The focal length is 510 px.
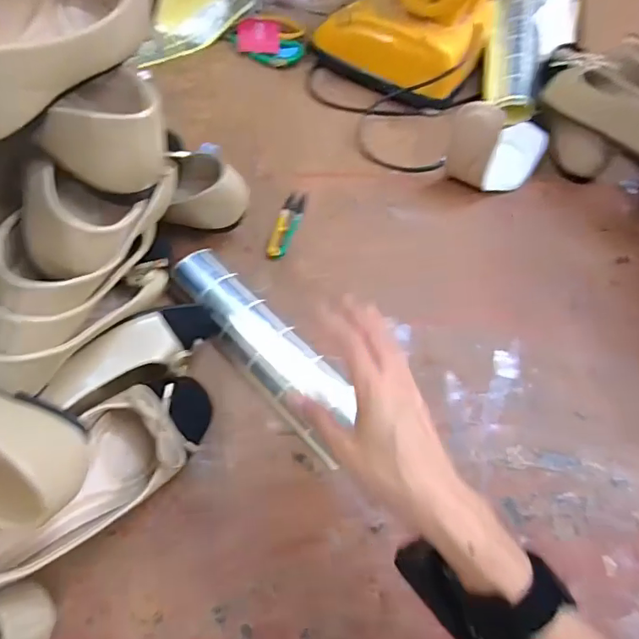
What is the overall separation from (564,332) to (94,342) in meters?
0.467

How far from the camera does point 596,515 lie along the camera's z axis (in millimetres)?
490

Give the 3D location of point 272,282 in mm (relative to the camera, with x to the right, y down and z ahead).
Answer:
(-56, -40, 553)

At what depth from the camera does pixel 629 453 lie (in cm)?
52.8

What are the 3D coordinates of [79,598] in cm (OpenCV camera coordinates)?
(-19.1, 22.1, 37.1)

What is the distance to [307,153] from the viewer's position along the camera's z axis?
0.637 meters

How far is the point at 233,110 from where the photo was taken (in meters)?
0.653

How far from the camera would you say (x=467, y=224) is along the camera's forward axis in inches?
24.76

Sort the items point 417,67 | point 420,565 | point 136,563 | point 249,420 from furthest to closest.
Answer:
point 417,67, point 249,420, point 136,563, point 420,565

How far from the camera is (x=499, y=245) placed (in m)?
0.619

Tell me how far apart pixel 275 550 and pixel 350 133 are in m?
0.503

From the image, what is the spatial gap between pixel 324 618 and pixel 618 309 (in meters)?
0.435

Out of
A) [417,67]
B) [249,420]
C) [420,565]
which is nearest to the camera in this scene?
[420,565]

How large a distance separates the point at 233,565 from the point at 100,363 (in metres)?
0.200

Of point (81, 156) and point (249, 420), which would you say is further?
point (249, 420)

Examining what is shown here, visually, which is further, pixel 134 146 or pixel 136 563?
pixel 136 563

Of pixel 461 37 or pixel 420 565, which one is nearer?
pixel 420 565

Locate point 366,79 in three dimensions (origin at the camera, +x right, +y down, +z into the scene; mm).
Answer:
(55, -321, 703)

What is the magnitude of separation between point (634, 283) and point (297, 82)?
47.7 centimetres

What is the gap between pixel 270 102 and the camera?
67.2 centimetres

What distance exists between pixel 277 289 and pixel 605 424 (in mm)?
346

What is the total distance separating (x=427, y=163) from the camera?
67.9 centimetres

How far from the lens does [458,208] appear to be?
2.101ft
